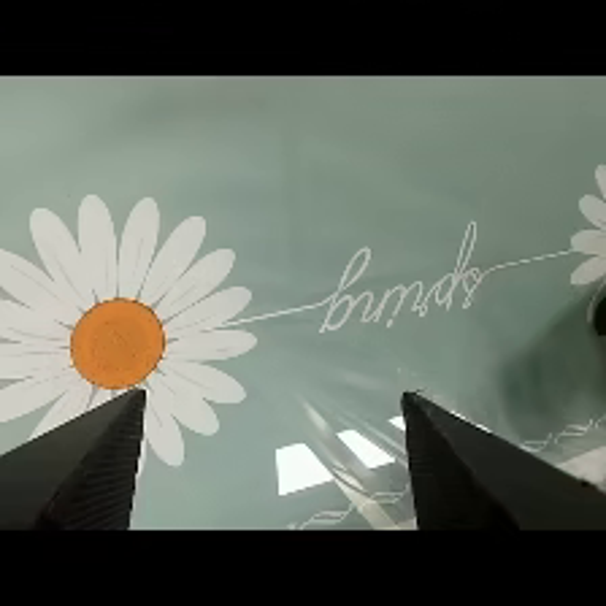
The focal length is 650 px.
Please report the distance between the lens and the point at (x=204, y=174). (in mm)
263 mm
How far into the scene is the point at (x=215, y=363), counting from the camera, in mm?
284 mm
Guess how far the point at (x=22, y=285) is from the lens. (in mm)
242 mm
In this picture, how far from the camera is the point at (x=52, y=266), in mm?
245 mm
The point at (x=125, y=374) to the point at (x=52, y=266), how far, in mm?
53 mm
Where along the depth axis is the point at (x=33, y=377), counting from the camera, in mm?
251 mm
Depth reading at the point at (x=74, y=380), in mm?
258 mm
